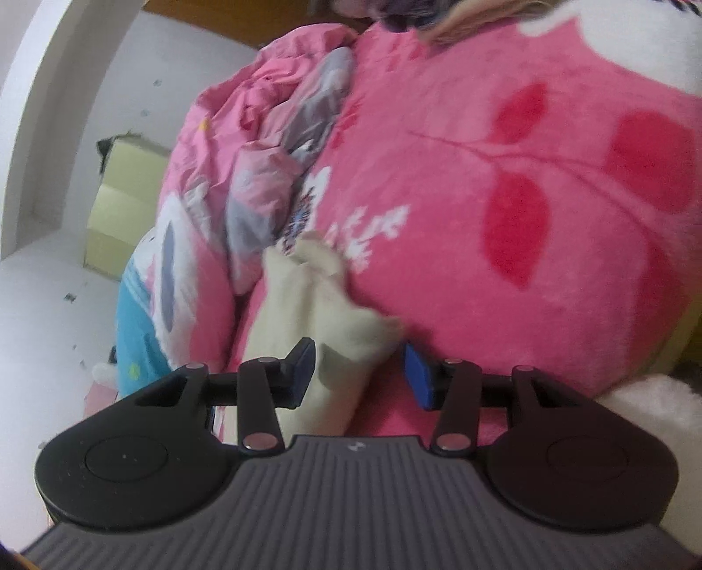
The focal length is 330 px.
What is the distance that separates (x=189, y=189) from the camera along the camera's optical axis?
2.261ft

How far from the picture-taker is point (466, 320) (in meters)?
0.161

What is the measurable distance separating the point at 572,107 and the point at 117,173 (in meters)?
2.618

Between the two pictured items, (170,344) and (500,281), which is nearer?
(500,281)

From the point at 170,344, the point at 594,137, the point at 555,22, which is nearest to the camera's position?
the point at 594,137

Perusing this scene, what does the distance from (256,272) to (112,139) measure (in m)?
2.120

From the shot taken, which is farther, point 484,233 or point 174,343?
point 174,343

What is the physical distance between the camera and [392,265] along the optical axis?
0.229m

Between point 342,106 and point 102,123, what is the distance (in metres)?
2.603

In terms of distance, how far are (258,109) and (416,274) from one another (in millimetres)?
819

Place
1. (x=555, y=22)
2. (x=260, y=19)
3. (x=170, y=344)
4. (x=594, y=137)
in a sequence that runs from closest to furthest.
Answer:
(x=594, y=137) → (x=555, y=22) → (x=170, y=344) → (x=260, y=19)

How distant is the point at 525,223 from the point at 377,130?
0.302 meters

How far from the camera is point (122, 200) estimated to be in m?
1.943

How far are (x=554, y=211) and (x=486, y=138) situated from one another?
82 mm

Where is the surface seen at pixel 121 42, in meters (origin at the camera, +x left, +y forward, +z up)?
(1.904, 1.621, 1.856)

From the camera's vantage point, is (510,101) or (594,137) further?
(510,101)

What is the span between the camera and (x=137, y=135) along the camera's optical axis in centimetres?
206.7

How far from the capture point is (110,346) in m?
1.619

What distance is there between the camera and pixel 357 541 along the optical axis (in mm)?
35

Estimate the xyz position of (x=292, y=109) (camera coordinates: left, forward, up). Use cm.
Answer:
(14.6, 67.4, 36.9)

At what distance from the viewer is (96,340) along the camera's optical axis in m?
1.577

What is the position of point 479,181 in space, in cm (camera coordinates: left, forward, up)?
(-7.2, 17.9, 5.3)

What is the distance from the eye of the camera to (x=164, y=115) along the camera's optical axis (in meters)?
2.077
